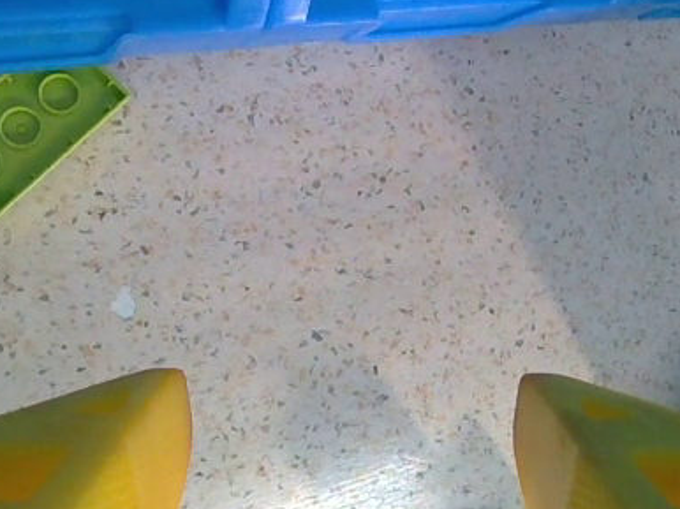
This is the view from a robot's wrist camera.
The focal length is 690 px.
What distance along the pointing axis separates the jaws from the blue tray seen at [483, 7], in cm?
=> 17.7 cm
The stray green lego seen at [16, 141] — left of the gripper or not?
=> yes
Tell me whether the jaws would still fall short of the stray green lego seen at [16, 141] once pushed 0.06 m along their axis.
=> yes
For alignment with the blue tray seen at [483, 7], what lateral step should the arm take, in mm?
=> right 46 mm
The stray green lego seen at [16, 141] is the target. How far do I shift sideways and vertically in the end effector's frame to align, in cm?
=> left 10.6 cm and down 2.0 cm
